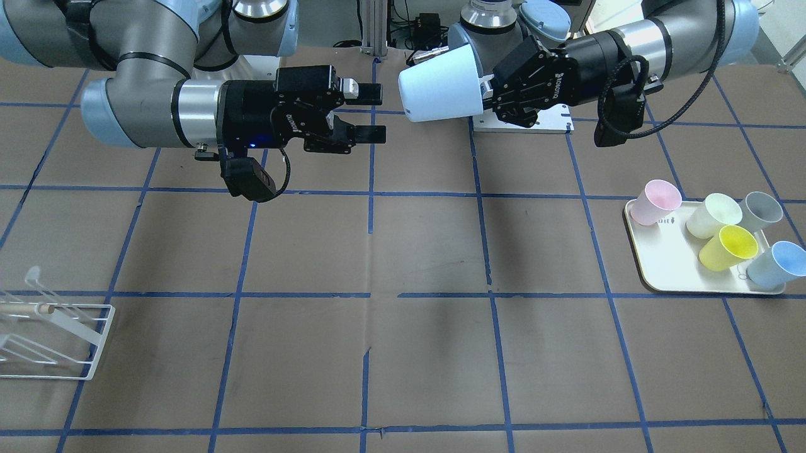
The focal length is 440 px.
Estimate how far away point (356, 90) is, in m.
0.444
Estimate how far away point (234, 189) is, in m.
0.466
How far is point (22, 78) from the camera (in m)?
1.091
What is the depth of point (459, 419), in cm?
74.8
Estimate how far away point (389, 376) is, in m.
0.776
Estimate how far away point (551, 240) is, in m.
0.935
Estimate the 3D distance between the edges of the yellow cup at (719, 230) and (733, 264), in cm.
7.1
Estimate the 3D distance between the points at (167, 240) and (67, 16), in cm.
50.0
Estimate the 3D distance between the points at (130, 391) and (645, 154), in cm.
118.9
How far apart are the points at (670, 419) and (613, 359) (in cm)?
12.9
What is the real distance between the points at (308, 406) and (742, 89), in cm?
136.0
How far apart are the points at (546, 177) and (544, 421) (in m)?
0.530
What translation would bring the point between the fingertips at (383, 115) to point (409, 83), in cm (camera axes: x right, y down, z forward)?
3.0, -3.0, -2.1
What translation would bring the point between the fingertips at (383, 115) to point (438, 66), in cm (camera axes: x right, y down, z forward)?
6.1, -4.5, -2.9
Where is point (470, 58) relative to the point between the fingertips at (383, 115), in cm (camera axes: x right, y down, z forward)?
9.4, -5.0, -3.7
